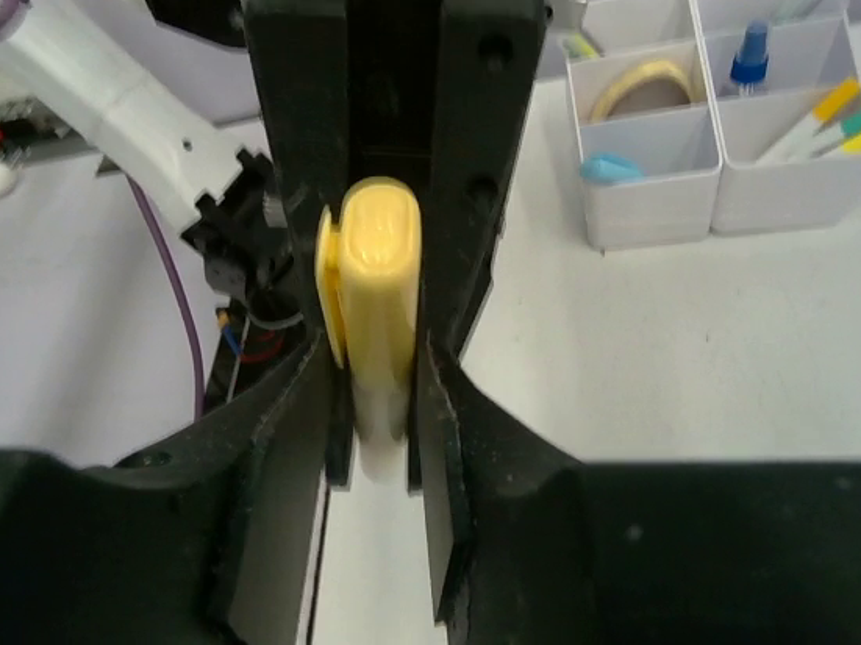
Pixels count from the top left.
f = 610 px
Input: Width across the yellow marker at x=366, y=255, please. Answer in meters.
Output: 0.018
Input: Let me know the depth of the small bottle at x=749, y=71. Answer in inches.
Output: 16.7
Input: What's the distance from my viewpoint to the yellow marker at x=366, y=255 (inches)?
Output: 4.1
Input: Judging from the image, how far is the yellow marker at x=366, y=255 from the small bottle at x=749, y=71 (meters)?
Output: 0.431
